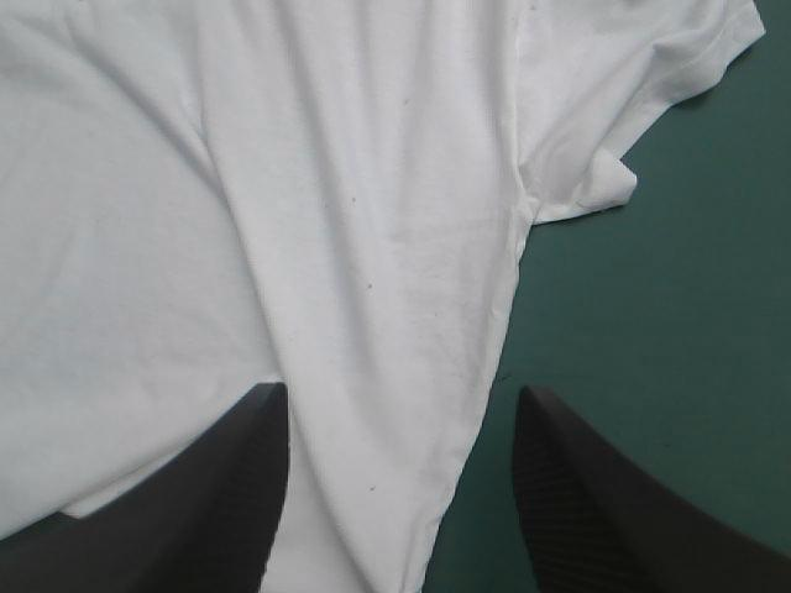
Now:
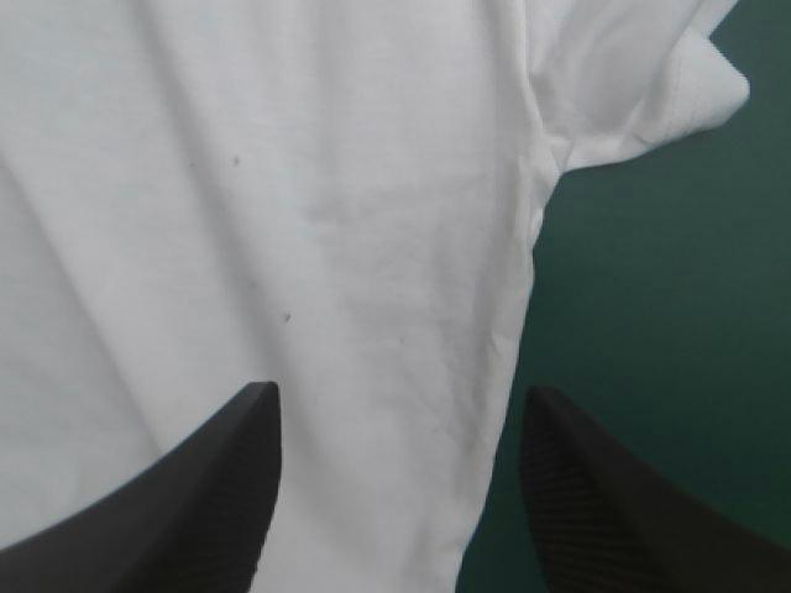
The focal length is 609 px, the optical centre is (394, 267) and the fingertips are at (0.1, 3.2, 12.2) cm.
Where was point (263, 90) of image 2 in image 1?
[373, 167]
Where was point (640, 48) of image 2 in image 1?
[577, 152]
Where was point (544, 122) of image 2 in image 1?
[525, 189]
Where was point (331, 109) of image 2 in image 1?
[408, 181]
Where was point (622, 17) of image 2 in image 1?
[566, 138]
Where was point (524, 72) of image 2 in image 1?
[515, 164]
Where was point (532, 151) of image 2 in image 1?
[518, 202]
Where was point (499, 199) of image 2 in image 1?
[499, 230]
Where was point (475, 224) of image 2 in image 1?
[485, 245]
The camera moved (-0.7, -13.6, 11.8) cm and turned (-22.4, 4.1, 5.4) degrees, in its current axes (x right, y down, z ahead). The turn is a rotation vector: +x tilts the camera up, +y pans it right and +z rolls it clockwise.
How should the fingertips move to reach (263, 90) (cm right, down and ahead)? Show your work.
Same point in image 1: (373, 167)
Lens distortion: small
Without the rotation = (373, 167) rotated by (22.4, -4.1, -5.4) degrees = (298, -105)
Parallax in y = -105 - 90 = -195 px
Pixels from centre = -105 - 267 = -372 px
Depth = (focal length · move down - pixels from centre · move ahead) / parallax = (609 · (-13.6) - (-372) · 11.8) / (-195) = (-8282.4 - (-4389.6)) / (-195) = -3892.8 / (-195) = 20.0 cm
Right of the camera = (x - centre x) · depth / focal length = (263 - 394) · 20.0 / 609 = -4.3 cm
Down from the camera = (y - centre y) · depth / focal length = (90 - 267) · 20.0 / 609 = -5.8 cm
Offset = (right, down, depth) - fingertips = (-4.3, -5.8, 20.0) - (0.1, 3.2, 12.2) = (-4.4, -9.0, 7.8) cm
Is that point where the fingertips would close? no
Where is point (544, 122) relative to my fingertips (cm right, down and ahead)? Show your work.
Same point in image 1: (525, 189)
Lens distortion: small
Without the rotation = (525, 189) rotated by (22.4, -4.1, -5.4) degrees = (474, -89)
Parallax in y = -89 - 122 = -211 px
Pixels from centre = -89 - 267 = -356 px
Depth = (focal length · move down - pixels from centre · move ahead) / parallax = (609 · (-13.6) - (-356) · 11.8) / (-211) = (-8282.4 - (-4200.8)) / (-211) = -4081.6 / (-211) = 19.3 cm
Right of the camera = (x - centre x) · depth / focal length = (544 - 394) · 19.3 / 609 = 4.8 cm
Down from the camera = (y - centre y) · depth / focal length = (122 - 267) · 19.3 / 609 = -4.6 cm
Offset = (right, down, depth) - fingertips = (4.8, -4.6, 19.3) - (0.1, 3.2, 12.2) = (4.7, -7.8, 7.1) cm
Is that point where the fingertips would close? no
